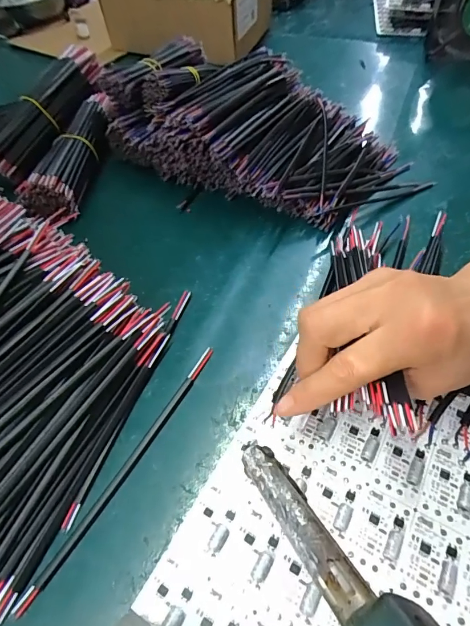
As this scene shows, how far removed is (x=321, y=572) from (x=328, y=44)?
68.9 centimetres

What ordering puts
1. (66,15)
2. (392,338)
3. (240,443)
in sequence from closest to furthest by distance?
1. (392,338)
2. (240,443)
3. (66,15)

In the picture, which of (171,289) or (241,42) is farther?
(241,42)

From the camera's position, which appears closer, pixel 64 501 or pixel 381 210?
pixel 64 501

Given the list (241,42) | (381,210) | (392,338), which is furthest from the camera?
(241,42)

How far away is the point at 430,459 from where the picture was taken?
0.728ft

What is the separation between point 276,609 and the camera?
7.28 inches

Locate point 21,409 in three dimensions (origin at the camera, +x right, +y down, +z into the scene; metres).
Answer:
(-0.122, 0.055, 0.229)

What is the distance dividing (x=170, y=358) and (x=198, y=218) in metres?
0.15

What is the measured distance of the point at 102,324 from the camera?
25.8 cm

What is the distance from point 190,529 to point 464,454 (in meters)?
0.16

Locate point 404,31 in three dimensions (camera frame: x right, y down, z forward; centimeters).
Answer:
(25.5, -42.5, 60.1)

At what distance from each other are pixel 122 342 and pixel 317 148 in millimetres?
259

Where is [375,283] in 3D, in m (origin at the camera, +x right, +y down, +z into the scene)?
(0.072, -0.015, 0.206)

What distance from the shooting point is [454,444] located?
0.23m

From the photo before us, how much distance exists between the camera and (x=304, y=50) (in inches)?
23.02

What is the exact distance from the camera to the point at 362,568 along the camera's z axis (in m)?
0.19

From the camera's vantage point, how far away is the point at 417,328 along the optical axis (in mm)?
184

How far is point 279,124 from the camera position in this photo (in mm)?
370

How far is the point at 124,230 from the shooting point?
37.3 centimetres

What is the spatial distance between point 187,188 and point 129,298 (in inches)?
6.99

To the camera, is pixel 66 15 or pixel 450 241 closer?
pixel 450 241

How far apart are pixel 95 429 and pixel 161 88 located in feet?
1.15
